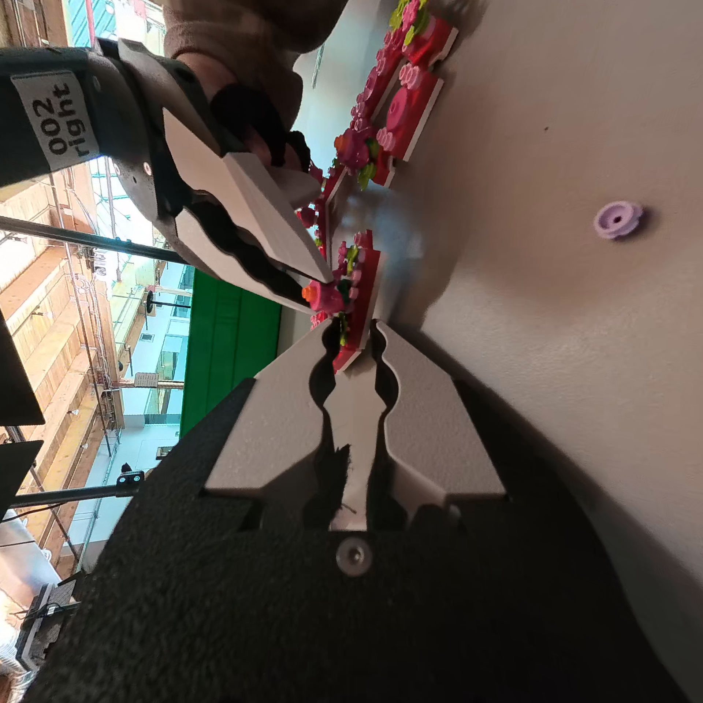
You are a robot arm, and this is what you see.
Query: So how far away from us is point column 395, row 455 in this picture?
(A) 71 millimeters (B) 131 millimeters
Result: A
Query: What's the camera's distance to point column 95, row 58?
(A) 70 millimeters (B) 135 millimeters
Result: B
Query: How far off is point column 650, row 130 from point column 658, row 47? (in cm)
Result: 1.8 centimeters
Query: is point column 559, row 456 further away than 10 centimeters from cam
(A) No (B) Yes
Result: A
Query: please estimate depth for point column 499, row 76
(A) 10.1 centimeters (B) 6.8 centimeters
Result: A
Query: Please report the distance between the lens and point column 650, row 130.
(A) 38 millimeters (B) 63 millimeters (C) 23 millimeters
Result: B
